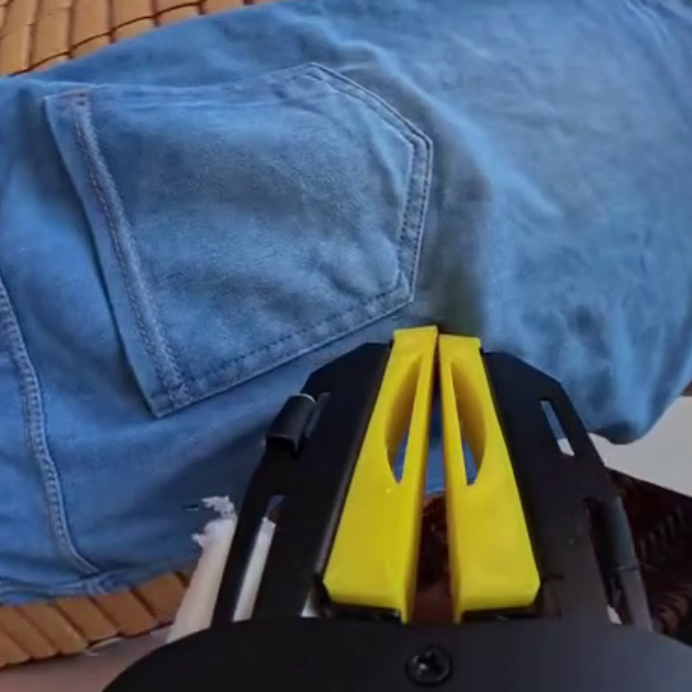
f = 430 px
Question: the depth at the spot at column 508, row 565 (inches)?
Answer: I'd estimate 2.4 in.

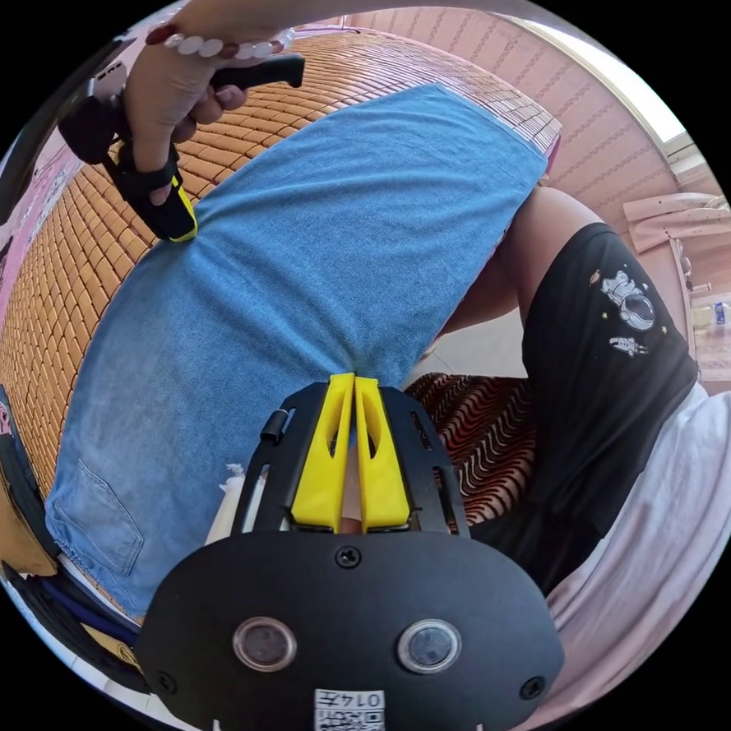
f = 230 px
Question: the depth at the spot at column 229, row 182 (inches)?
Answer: I'd estimate 7.2 in.

